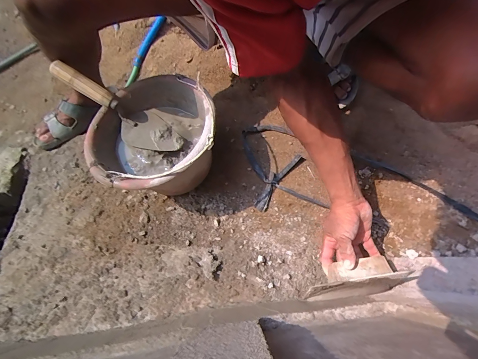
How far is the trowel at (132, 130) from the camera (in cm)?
52.1
